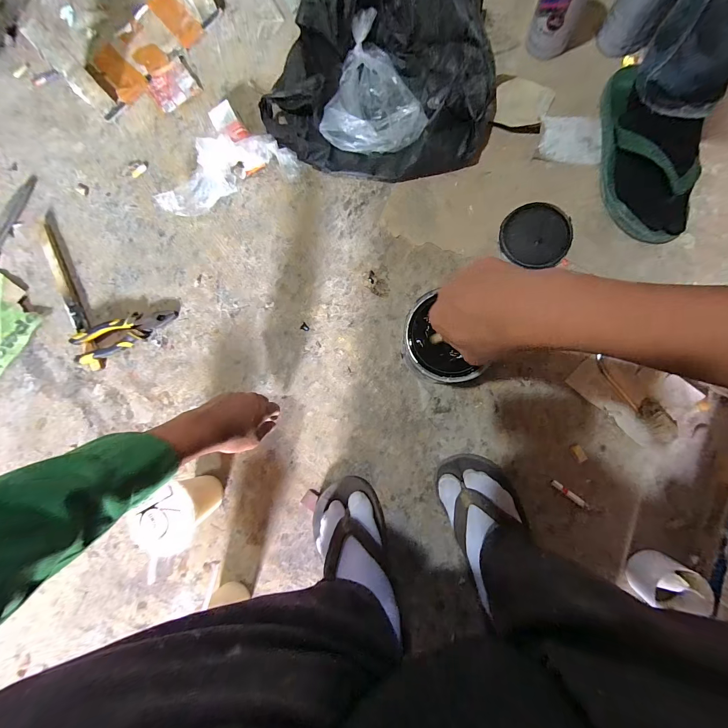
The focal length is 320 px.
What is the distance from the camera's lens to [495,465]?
471 millimetres

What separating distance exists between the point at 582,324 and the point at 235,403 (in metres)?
0.35

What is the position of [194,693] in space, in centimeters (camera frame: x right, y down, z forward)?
(-9.1, 17.7, 17.4)

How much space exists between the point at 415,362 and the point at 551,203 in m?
0.35

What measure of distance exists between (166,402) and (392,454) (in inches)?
14.87

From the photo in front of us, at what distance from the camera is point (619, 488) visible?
45.4 cm

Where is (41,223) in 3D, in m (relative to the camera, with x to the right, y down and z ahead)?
(-0.590, -0.256, 0.594)

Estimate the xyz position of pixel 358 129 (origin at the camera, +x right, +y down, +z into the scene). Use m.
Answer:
(-0.008, -0.366, 0.508)

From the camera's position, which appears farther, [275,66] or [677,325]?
[275,66]

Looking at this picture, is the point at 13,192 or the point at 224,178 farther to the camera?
the point at 13,192

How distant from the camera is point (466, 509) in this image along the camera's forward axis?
43.3 centimetres

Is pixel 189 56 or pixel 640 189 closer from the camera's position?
pixel 640 189

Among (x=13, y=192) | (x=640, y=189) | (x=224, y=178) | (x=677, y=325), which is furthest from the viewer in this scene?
(x=13, y=192)

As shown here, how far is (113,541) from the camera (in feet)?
1.69

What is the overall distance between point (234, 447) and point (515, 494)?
388 mm

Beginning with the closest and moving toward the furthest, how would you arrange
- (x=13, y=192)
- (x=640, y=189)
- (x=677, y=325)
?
(x=677, y=325) → (x=640, y=189) → (x=13, y=192)

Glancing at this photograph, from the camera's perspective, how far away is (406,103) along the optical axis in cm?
52.3

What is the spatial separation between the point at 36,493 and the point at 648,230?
0.72 m

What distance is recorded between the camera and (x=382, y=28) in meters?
0.53

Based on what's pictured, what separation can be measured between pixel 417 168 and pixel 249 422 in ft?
1.45

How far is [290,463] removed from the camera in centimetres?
50.3

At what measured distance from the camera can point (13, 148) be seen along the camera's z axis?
0.62 metres

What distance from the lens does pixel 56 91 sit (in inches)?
24.43
